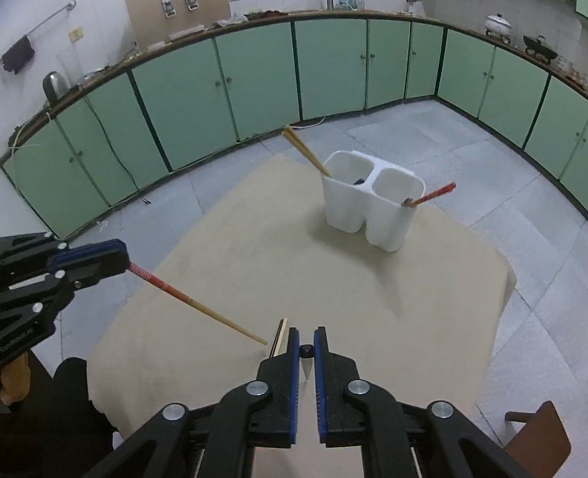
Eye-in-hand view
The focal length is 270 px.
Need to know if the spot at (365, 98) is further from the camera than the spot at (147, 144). yes
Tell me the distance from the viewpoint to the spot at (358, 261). 43 centimetres
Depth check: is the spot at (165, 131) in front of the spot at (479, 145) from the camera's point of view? yes
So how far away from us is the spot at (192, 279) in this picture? 44 centimetres
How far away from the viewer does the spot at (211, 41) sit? 104 centimetres
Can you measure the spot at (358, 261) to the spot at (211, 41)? 131 centimetres
